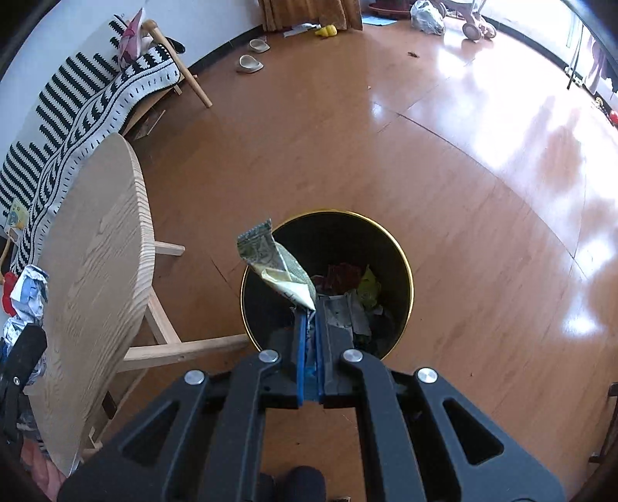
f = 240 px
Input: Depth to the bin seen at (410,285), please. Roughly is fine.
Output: Close to 11 in.
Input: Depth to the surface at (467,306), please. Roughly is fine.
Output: Close to 19 in.
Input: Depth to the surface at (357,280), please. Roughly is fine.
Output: Close to 20 in.
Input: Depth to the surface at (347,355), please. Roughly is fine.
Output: Close to 3 in.
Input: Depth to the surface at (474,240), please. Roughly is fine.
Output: Close to 20 in.
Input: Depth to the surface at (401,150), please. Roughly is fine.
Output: Close to 25 in.
